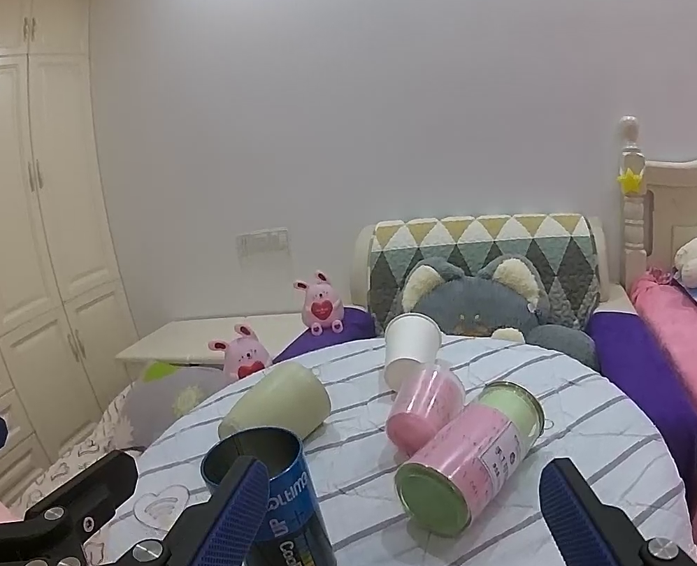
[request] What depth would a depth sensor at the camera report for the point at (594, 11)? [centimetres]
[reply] 94.6
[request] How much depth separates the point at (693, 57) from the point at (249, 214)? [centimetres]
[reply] 74.4
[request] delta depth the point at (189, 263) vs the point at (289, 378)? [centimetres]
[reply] 136.9
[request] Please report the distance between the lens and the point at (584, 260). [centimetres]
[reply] 102.0
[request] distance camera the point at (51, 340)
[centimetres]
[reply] 160.3
